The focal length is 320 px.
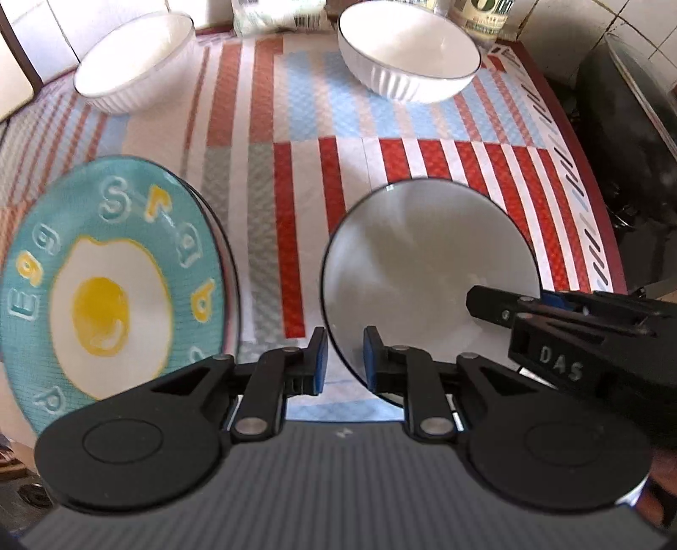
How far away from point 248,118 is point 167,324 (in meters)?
0.169

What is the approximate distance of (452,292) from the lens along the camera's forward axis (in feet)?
0.559

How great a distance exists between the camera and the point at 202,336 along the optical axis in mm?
152

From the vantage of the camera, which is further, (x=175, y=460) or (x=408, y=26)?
(x=408, y=26)

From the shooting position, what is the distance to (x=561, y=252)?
0.225 metres

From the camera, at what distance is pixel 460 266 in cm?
17.0

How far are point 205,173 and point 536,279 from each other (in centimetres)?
23.0

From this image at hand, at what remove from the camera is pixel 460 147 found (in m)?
0.241

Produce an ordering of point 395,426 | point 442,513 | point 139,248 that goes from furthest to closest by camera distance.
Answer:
1. point 139,248
2. point 395,426
3. point 442,513

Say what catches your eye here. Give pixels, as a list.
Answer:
- dark lidded wok [626,140]

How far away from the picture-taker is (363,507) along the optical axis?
0.040 m

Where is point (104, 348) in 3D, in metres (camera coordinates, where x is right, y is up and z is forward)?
(-0.148, -0.054, 0.152)

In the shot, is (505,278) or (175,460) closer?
(175,460)

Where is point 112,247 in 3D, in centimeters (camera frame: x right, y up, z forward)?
(-15.1, 1.0, 16.8)

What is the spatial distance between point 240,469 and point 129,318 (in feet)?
0.514

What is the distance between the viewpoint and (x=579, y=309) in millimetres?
133

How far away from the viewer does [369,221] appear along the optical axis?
154mm

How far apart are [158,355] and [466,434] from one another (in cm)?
16.8
